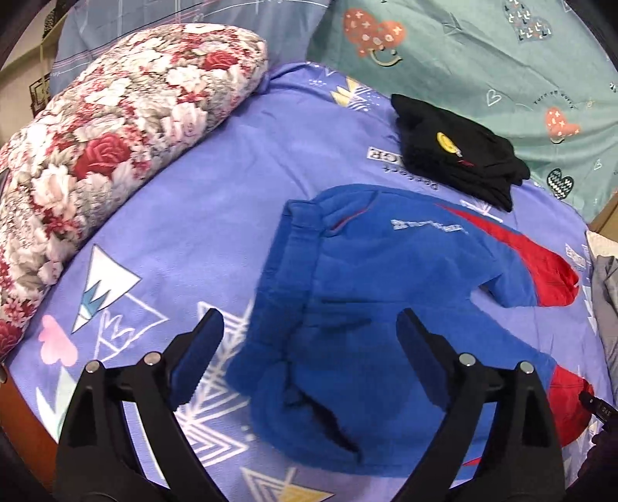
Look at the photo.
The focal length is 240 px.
far object pixel <447, 280> vs pixel <455, 363>: pixel <447, 280>
lens-to-pixel <352, 47> distance: 0.430 meters
distance from camera to the purple bedsheet at <216, 201>: 0.284 meters
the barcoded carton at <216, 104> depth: not found
